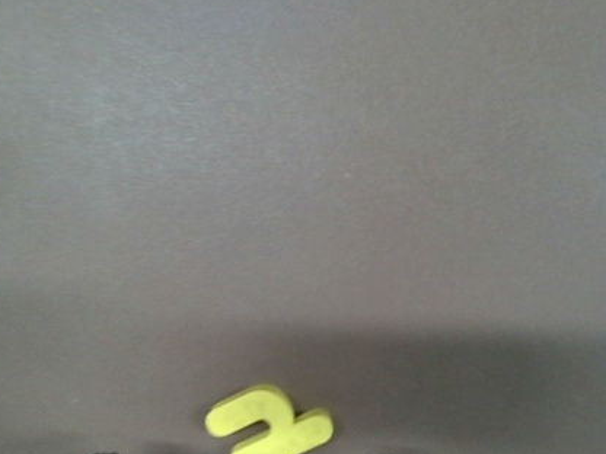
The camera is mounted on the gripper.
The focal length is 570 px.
the spot at [450, 434] depth value = 6.6in
the spot at [32, 6] camera depth = 6.9in
sensor-to-spot at [171, 333] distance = 6.8in
Distance (the spot at [450, 434], the spot at [324, 188]) = 3.3in
3D distance between the spot at [510, 205] and the spot at [171, 333] = 4.3in
